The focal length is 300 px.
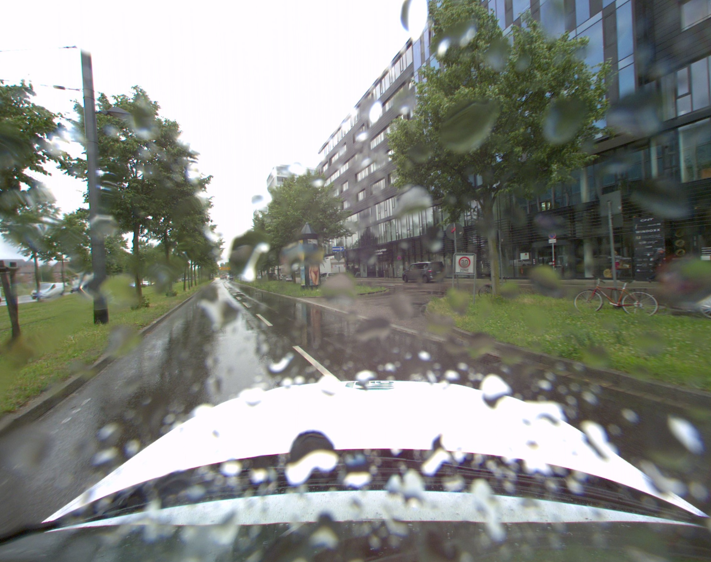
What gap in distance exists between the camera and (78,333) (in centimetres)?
814

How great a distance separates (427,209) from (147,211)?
27.0 meters

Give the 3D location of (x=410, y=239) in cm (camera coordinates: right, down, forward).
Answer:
(689, -514, 3634)

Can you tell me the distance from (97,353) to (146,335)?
8.77 ft

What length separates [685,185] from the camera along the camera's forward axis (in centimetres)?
1444

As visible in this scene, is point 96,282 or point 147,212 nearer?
point 96,282

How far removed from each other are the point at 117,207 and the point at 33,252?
2287 centimetres

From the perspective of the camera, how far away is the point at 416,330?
24.4 feet

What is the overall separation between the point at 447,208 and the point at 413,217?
80.8 feet

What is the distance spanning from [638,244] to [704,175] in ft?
13.7

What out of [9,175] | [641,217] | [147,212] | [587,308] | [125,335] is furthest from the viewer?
[641,217]

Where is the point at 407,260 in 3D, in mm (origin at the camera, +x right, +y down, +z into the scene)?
(6797, -2659, 38167)

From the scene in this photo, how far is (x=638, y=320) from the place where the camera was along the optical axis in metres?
6.25

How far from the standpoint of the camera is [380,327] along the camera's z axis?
804 centimetres

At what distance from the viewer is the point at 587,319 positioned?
21.8ft

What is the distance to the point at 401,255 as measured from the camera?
38389 mm

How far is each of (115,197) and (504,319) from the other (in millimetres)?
15730

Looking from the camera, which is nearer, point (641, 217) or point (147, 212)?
point (147, 212)

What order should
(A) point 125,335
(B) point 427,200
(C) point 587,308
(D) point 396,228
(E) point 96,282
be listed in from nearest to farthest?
(A) point 125,335
(C) point 587,308
(E) point 96,282
(B) point 427,200
(D) point 396,228

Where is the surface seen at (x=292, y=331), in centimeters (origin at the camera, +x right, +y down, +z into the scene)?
(-162, 130, 790)

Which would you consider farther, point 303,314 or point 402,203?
point 303,314

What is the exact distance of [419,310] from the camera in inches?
420

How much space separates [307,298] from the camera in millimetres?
17343
